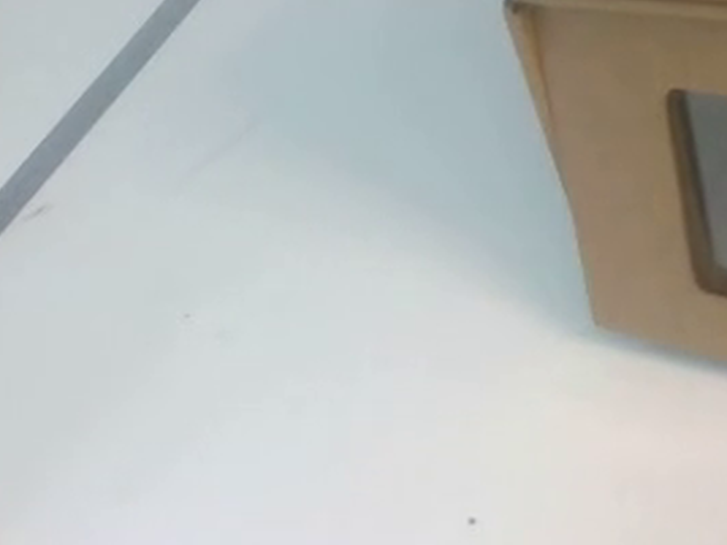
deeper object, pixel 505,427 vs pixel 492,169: Pixel 492,169.
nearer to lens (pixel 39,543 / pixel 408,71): Pixel 39,543.
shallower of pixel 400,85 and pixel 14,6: Pixel 400,85.
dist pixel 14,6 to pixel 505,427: 0.619 metres.
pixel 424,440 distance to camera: 0.611 metres.
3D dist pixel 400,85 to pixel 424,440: 0.266 metres.
